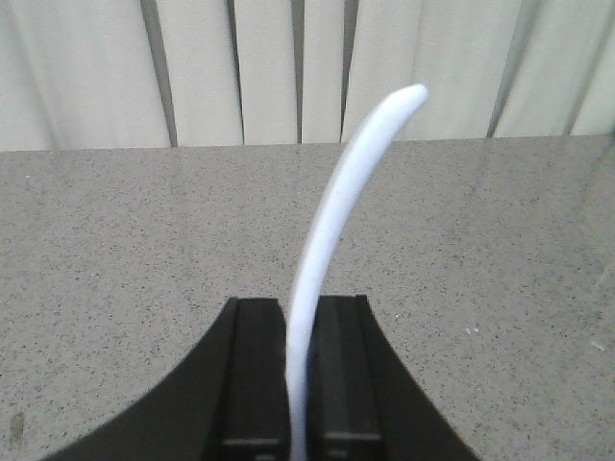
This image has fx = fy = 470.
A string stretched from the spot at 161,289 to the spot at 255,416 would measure 0.406 meters.
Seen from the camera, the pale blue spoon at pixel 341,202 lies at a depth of 0.100 meters.
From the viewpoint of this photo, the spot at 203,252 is 0.509 meters away.
